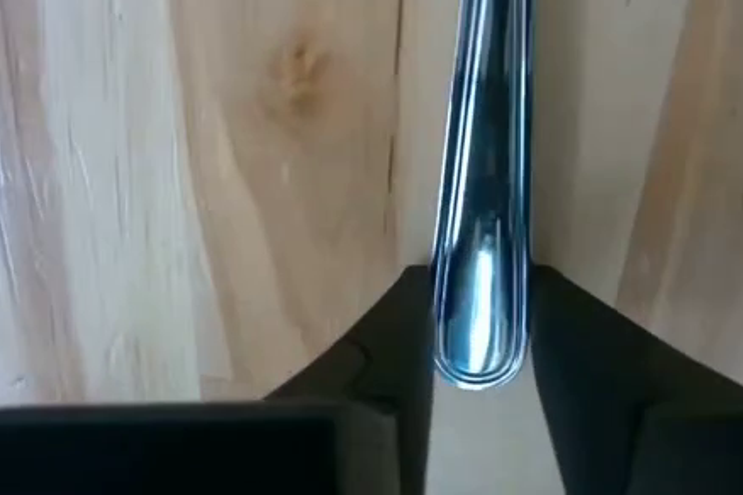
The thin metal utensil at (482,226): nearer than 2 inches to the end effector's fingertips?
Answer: Yes.
